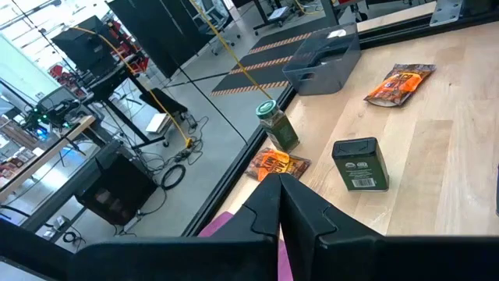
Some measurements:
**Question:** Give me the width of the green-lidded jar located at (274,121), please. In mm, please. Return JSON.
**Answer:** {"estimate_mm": 47}

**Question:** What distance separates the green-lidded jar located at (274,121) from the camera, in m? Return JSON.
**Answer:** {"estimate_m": 0.484}

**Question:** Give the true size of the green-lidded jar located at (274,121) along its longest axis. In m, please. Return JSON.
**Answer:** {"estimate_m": 0.112}

